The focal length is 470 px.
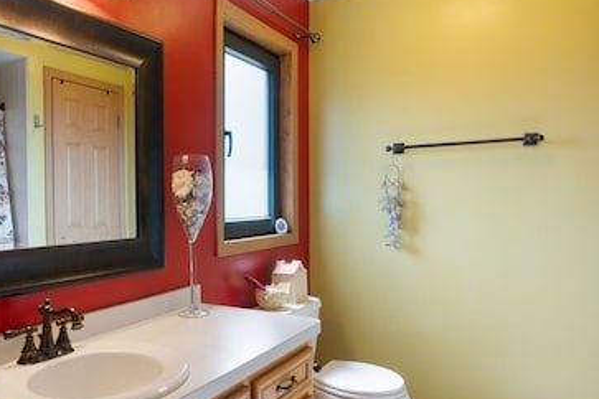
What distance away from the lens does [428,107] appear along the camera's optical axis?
257 cm

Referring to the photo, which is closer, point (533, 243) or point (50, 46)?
point (50, 46)

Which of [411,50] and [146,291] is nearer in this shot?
[146,291]

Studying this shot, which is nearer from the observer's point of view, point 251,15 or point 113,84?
point 113,84

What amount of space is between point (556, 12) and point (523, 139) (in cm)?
58

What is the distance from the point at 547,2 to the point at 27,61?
7.38 feet

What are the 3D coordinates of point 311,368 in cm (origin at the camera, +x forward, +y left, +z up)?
(159, -3, -57)

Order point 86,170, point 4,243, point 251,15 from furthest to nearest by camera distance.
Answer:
point 251,15 → point 86,170 → point 4,243

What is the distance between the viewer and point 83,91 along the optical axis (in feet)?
4.42

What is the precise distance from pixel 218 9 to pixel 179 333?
1.37 metres

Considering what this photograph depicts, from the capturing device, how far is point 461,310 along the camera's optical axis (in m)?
2.52

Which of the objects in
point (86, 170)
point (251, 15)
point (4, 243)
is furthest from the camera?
point (251, 15)

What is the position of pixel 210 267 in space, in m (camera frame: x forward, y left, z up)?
(1.94, 0.38, -0.29)

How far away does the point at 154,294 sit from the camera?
1609mm

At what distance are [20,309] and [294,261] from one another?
4.95ft

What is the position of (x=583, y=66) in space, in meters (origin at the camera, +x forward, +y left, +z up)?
(2.32, -1.21, 0.58)

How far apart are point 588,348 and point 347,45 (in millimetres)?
1875

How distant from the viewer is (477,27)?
8.18 feet

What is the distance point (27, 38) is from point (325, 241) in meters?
1.96

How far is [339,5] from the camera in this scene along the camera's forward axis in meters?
2.77

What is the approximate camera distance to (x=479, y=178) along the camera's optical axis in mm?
2483

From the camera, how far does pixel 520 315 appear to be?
2.43m

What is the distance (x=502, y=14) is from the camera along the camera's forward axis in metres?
2.46
